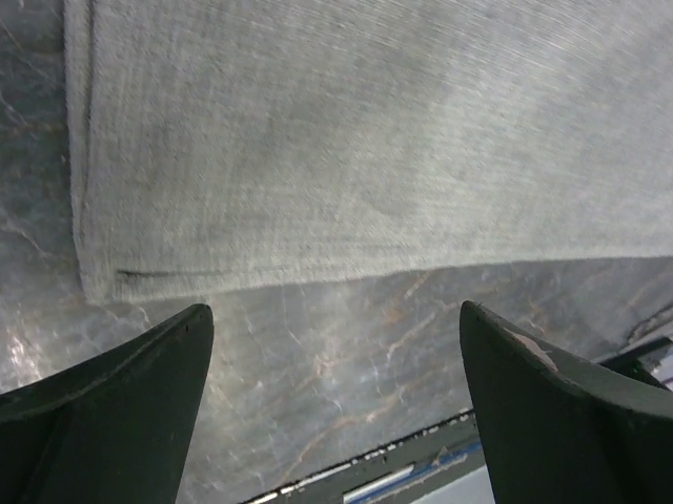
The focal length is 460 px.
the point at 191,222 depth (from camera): 15.8 cm
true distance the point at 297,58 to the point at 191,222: 6.5 cm
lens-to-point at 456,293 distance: 26.4 cm
